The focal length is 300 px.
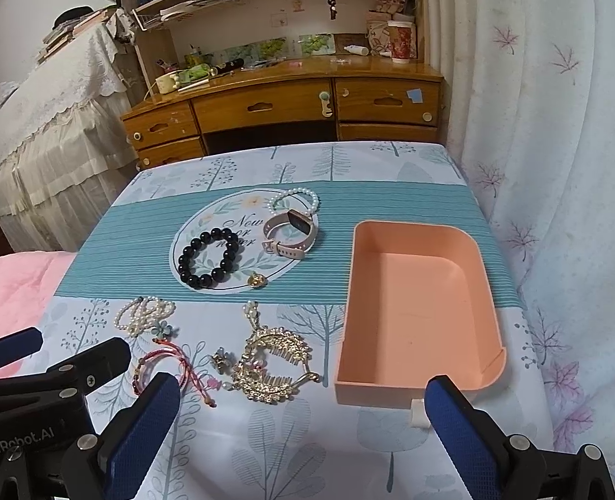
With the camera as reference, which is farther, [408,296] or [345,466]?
[408,296]

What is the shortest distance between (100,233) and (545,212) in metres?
0.823

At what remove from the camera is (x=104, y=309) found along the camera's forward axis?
1.083ft

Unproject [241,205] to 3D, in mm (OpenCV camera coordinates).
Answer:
(-98, -68, 442)

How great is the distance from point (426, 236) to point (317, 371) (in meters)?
0.180

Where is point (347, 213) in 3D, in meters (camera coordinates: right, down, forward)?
(0.053, -0.048, 0.396)

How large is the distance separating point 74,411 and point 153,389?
0.102ft

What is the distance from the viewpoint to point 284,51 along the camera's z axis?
4.057ft

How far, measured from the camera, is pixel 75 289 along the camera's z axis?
37.0 centimetres

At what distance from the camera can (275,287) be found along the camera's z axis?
31.9 cm

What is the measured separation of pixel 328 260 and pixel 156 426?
0.274 meters

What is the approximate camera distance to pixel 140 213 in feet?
1.588

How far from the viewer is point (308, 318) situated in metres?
0.286

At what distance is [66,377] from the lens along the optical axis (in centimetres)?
8.0

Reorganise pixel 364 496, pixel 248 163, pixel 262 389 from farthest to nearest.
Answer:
pixel 248 163 → pixel 262 389 → pixel 364 496

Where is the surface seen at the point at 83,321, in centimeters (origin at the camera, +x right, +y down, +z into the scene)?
(-30.7, 8.5, 32.1)

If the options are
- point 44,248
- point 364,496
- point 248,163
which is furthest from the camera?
point 44,248

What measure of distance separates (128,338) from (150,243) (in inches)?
6.52

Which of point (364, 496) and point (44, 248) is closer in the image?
point (364, 496)

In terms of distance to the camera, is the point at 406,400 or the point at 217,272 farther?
the point at 217,272

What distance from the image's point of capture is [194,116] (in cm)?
98.0

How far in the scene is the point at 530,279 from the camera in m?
0.374

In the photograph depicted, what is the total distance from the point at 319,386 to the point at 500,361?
151 millimetres
